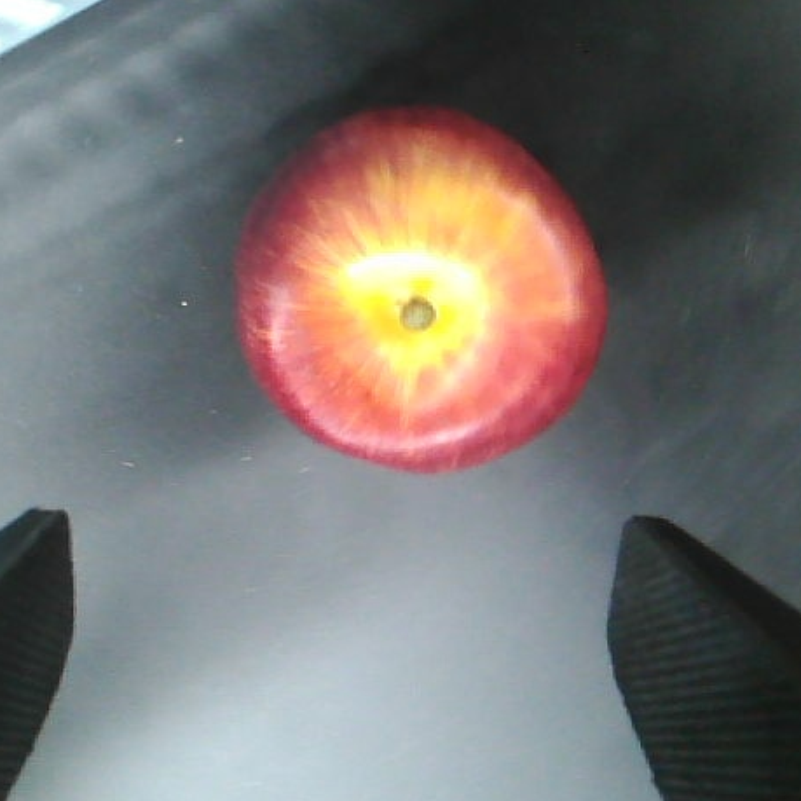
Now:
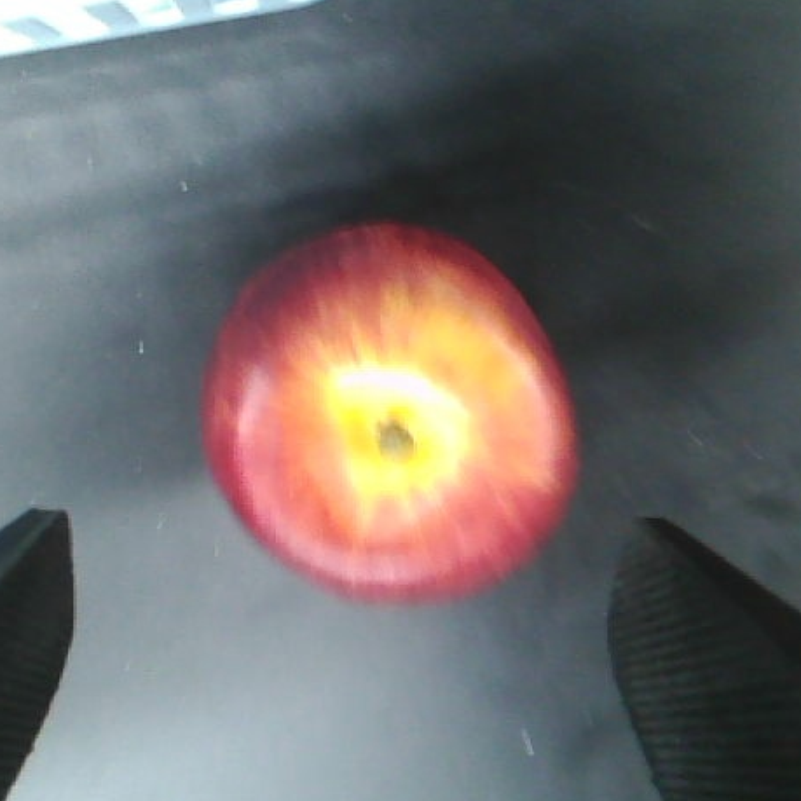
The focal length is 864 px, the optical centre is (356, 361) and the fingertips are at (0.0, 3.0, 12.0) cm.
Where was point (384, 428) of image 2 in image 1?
[405, 304]
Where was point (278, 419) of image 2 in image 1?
[301, 319]
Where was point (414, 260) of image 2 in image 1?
[393, 138]
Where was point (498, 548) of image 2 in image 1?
[538, 386]
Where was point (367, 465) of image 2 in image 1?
[397, 341]
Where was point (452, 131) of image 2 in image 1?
[421, 6]
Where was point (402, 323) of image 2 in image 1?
[393, 200]
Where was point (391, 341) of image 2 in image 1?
[387, 219]
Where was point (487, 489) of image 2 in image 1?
[514, 332]
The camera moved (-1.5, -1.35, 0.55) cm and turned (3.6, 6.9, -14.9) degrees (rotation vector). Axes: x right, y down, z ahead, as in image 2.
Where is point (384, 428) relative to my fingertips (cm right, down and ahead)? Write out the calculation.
Same point in image 1: (405, 304)
Lens distortion: small
Without the rotation = (405, 304) rotated by (-3.6, -6.9, 14.9) degrees = (308, 359)
Parallax in x = 308 - 384 = -76 px
Pixels from centre = 308 - 356 = -48 px
Depth = (focal length × move right - pixels from centre × move ahead) / parallax = (864 × (-1.5) - (-48) × 0.55) / (-76) = (-1296 - (-26.4)) / (-76) = -1269.6 / (-76) = 16.7 cm
Right of the camera = (x - centre x) × depth / focal length = (384 - 356) × 16.7 / 864 = 0.5 cm
Down from the camera = (y - centre y) × depth / focal length = (428 - 361) × 16.7 / 864 = 1.3 cm
Offset = (right, down, depth) - fingertips = (0.5, 1.3, 16.7) - (0.0, 3.0, 12.0) = (0.5, -1.7, 4.7) cm
Between the fingers? no
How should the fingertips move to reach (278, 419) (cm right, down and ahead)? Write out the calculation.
Same point in image 1: (301, 319)
Lens distortion: small
Without the rotation = (301, 319) rotated by (-3.6, -6.9, 14.9) degrees = (202, 346)
Parallax in x = 202 - 278 = -76 px
Pixels from centre = 202 - 356 = -154 px
Depth = (focal length × move right - pixels from centre × move ahead) / parallax = (864 × (-1.5) - (-154) × 0.55) / (-76) = (-1296 - (-84.7)) / (-76) = -1211.3 / (-76) = 15.9 cm
Right of the camera = (x - centre x) × depth / focal length = (278 - 356) × 15.9 / 864 = -1.4 cm
Down from the camera = (y - centre y) × depth / focal length = (419 - 361) × 15.9 / 864 = 1.1 cm
Offset = (right, down, depth) - fingertips = (-1.4, 1.1, 15.9) - (0.0, 3.0, 12.0) = (-1.4, -1.9, 3.9) cm
Between the fingers? no
